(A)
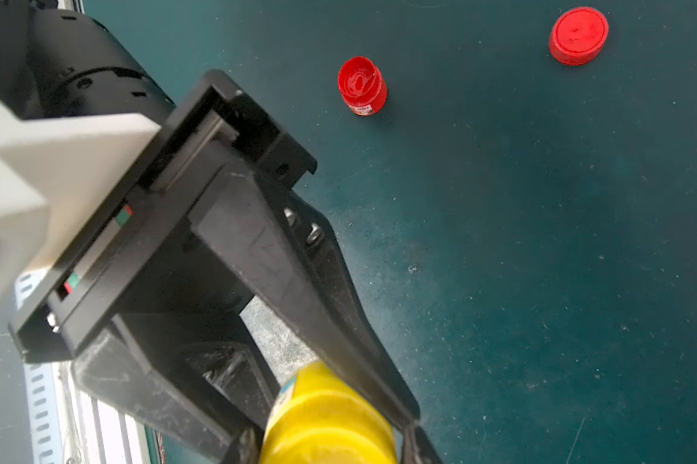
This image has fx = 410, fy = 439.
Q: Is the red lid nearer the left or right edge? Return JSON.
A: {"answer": "right"}
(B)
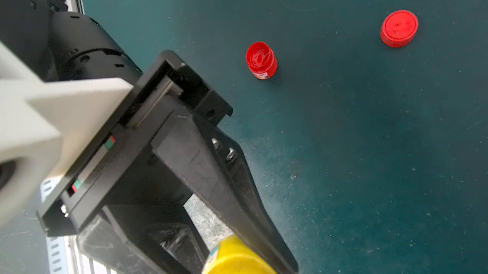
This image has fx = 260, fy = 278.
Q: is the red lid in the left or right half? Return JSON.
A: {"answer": "right"}
